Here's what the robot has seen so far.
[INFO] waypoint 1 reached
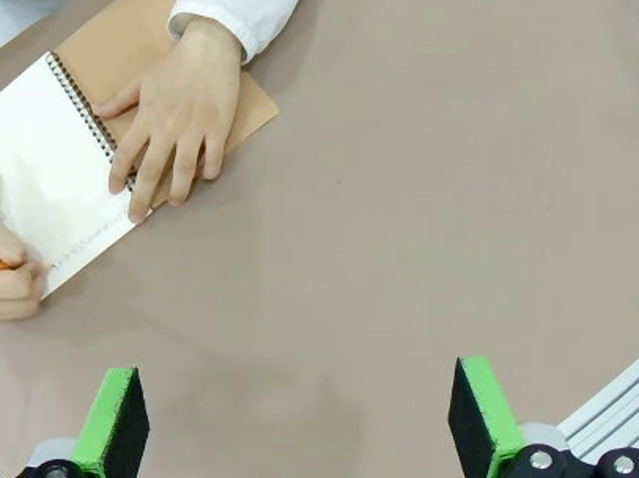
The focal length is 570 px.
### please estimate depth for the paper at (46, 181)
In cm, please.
48.7

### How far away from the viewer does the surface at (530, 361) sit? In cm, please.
44.5

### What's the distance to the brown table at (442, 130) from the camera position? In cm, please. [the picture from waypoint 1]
47.6

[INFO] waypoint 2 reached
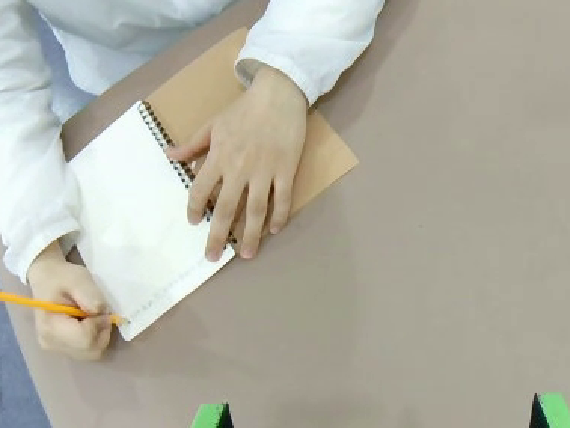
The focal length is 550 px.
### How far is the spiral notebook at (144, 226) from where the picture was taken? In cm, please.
53.1

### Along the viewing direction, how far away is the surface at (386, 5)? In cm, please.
53.1

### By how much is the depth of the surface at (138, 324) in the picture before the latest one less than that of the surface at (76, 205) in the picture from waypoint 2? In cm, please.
8.6

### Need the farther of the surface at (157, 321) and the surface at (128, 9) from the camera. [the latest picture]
surface at (128, 9)

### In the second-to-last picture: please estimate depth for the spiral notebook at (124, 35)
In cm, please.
50.6

